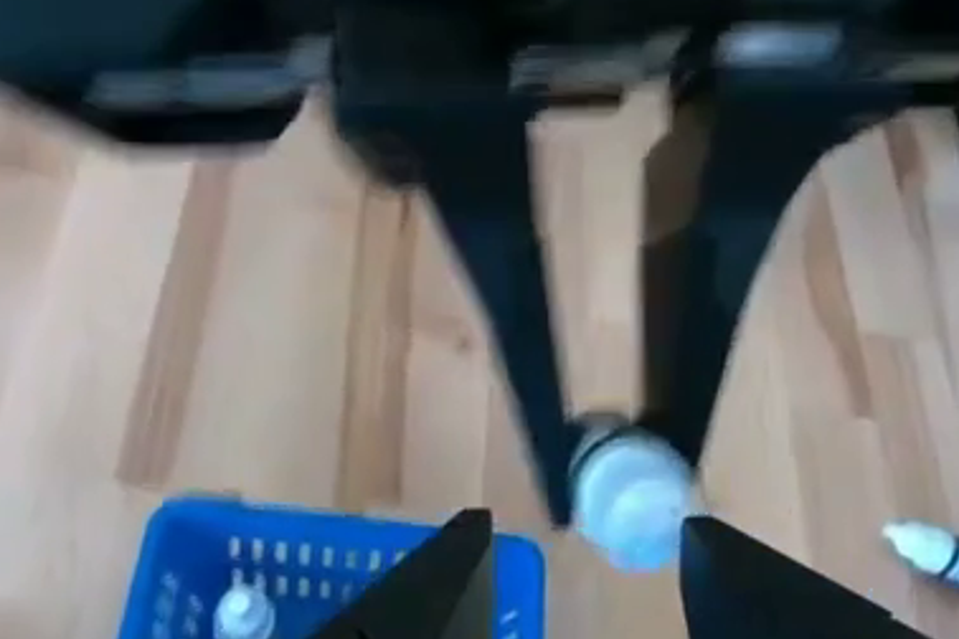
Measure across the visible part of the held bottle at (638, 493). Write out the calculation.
Actual size ~ 2.0 cm
Edge pixels: (572, 493), (696, 493)
Size in the image = 696 - 572 = 124 px
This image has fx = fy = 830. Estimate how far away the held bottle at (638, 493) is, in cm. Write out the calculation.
Depth = focal length * actual size / size in the image = 830 * 2.0 / 124 = 13.4 cm
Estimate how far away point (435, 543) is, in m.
0.095
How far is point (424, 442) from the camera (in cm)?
31.7
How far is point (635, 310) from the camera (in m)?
0.367
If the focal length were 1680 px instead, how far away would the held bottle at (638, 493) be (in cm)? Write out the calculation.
Depth = focal length * actual size / size in the image = 1680 * 2.0 / 124 = 27.1 cm
